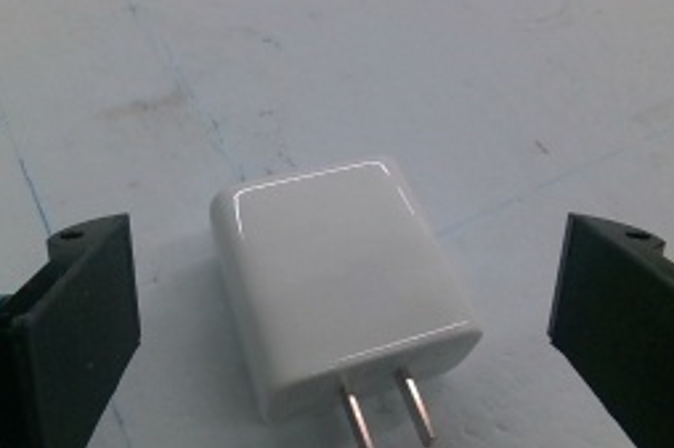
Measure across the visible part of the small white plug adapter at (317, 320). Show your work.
Physical size ≈ 4.7 cm
Edges: (242, 343), (458, 278)
Size in pixels = √((458 − 242)² + (343 − 278)²) = 226 px
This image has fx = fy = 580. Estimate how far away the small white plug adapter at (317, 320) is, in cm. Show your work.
Distance = focal length × physical size / size in pixels = 580 × 4.7 / 226 = 12.1 cm
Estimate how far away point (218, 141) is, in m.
0.173
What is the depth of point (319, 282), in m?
0.118
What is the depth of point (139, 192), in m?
0.162
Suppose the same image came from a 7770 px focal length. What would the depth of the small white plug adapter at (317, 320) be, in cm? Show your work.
Distance = focal length × physical size / size in pixels = 7770 × 4.7 / 226 = 161.6 cm
